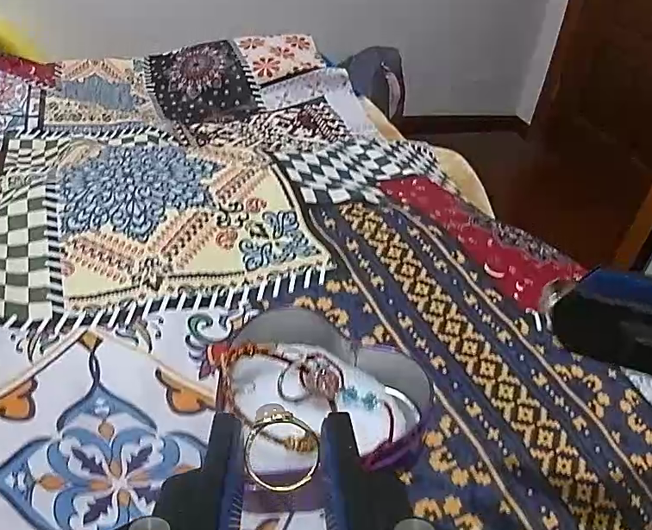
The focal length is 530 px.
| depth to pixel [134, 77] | 0.73 m |
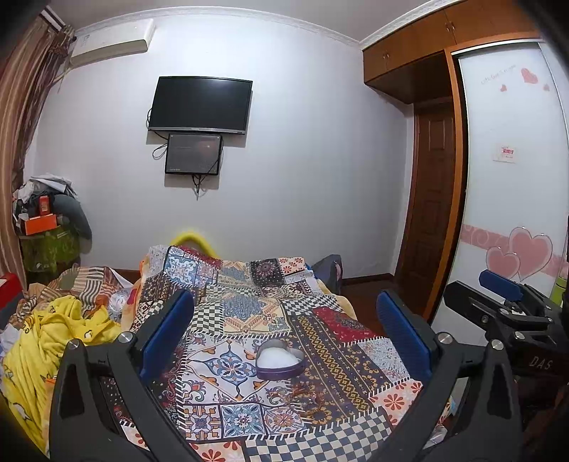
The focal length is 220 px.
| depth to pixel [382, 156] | 1.93 m |
